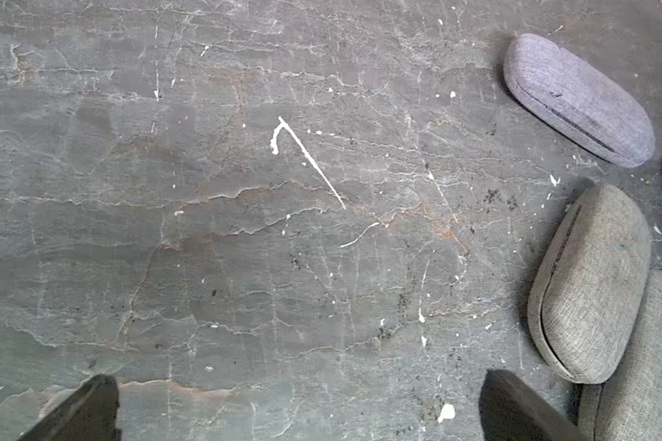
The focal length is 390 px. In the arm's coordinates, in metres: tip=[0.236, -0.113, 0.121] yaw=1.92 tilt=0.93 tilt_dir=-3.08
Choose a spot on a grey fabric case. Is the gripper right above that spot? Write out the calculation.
Grey fabric case: pixel (561, 89)
Spot straight below the gripper: (222, 381)
Gap right in the image ≈ 0.252 m
Gap up in the image ≈ 0.200 m
Image right, in the arm's axes = (cos(yaw), sin(yaw)) = (cos(1.92), sin(1.92)) = (-0.342, 0.940)
Image up, in the arm's axes = (-sin(yaw), cos(yaw)) = (-0.940, -0.342)
Move = gap right × image right + gap up × image up = 0.252 × (-0.342, 0.940) + 0.200 × (-0.940, -0.342) = (-0.274, 0.168) m
Target = tip + move = (0.236, -0.113) + (-0.274, 0.168) = (-0.038, 0.055) m
Distance to move = √((-0.274)² + 0.168²) = 0.321 m
Lined up (within 0.02 m)? 0.321 ≥ 0.02, so no
